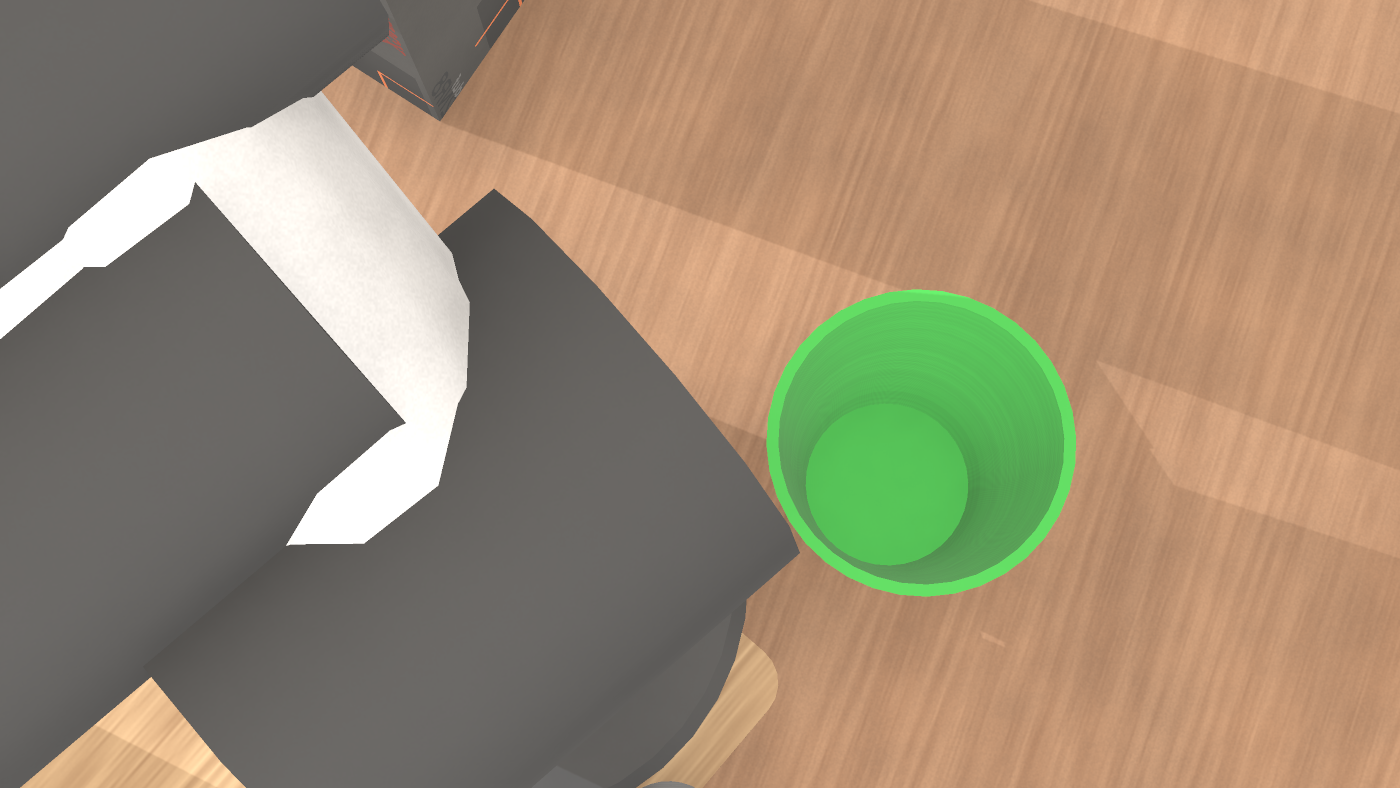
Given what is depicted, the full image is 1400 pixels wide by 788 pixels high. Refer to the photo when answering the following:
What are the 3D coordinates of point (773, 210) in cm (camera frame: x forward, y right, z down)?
(61.8, 2.3, -5.6)

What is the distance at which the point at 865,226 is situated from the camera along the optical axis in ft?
2.02

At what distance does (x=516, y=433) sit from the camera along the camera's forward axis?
0.39m

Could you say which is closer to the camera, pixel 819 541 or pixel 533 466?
pixel 533 466

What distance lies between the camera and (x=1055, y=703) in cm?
59.4

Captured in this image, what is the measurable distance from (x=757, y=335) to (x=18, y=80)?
0.32 m

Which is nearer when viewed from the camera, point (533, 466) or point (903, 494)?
point (533, 466)

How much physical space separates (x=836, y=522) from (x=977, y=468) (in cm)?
4.5

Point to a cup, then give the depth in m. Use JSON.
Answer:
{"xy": [921, 442], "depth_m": 0.602}

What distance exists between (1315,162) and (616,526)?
318 millimetres

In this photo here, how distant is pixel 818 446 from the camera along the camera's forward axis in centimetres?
60.2

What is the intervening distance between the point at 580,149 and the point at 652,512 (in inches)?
9.61

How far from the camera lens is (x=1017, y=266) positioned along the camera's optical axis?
0.61 m

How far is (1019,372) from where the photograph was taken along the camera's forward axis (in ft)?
1.72

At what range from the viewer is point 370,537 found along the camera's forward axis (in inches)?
15.35

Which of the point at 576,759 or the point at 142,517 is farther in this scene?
the point at 576,759

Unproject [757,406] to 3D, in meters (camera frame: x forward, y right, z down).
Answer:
(0.608, 0.017, 0.004)

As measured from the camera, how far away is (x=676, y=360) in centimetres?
61.0
